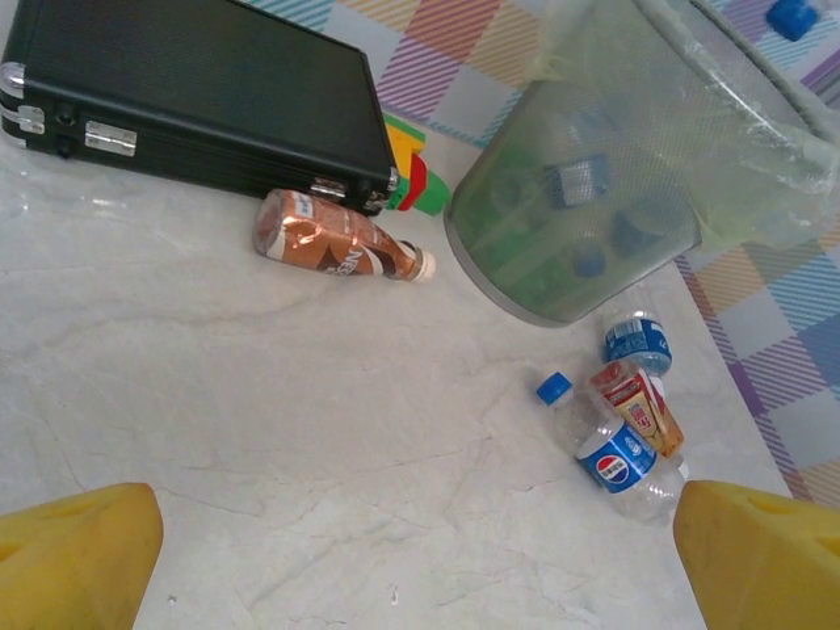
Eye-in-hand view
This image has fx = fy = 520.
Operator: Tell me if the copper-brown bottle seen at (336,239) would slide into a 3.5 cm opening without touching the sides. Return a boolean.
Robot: false
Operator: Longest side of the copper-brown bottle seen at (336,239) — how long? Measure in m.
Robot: Approximately 0.17 m.
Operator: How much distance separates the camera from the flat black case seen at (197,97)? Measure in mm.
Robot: Looks like 394 mm.
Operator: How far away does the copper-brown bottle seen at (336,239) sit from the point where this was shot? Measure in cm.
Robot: 41 cm or so.
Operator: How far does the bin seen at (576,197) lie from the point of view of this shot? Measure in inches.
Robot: Depth: 17 in.
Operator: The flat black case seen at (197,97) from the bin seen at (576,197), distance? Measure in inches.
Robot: About 12 in.
